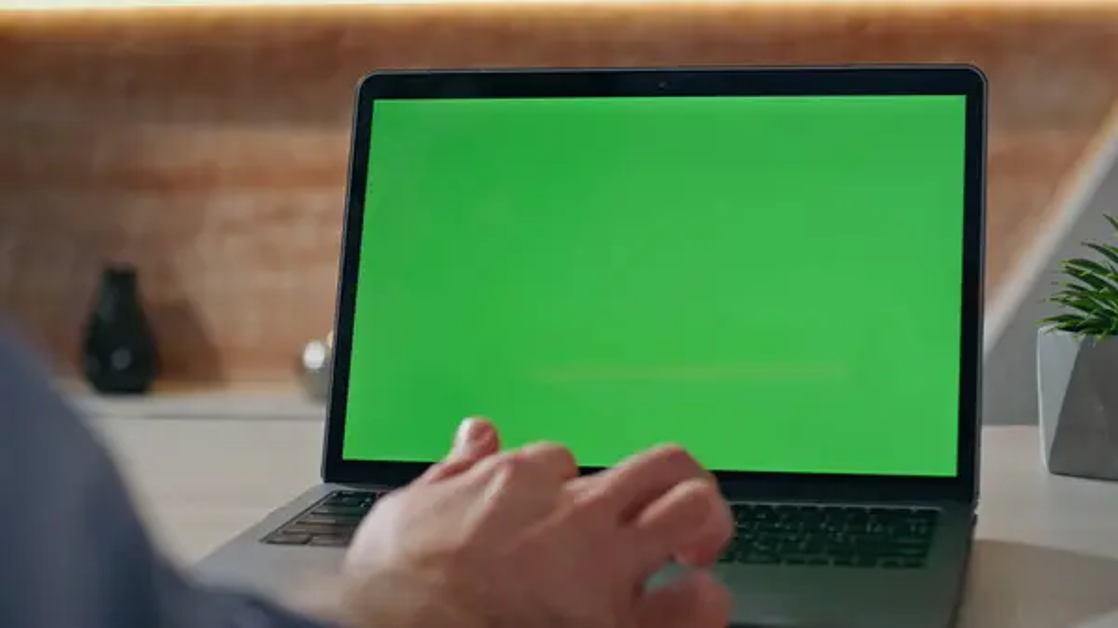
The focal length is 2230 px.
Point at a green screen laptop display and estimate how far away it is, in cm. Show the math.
Location: (662, 280)
Edge pixels: (360, 274), (958, 280)
Size in pixels = sqrt((958 - 360)**2 + (280 - 274)**2) = 598 px
Real size ~ 28.4 cm
Distance from the camera = focal length * real size / size in pixels = 2230 * 28.4 / 598 = 105.9 cm
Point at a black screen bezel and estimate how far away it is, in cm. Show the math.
Location: (697, 88)
Edge pixels: (351, 200), (982, 261)
Size in pixels = sqrt((982 - 351)**2 + (261 - 200)**2) = 634 px
Real size ~ 30.2 cm
Distance from the camera = focal length * real size / size in pixels = 2230 * 30.2 / 634 = 106.2 cm
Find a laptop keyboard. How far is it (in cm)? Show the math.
Location: (749, 541)
Edge pixels: (269, 535), (934, 535)
Size in pixels = 934 - 269 = 665 px
Real size ~ 28.5 cm
Distance from the camera = focal length * real size / size in pixels = 2230 * 28.5 / 665 = 95.6 cm
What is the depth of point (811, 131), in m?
1.06
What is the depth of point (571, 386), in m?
1.06
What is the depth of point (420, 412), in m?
1.06
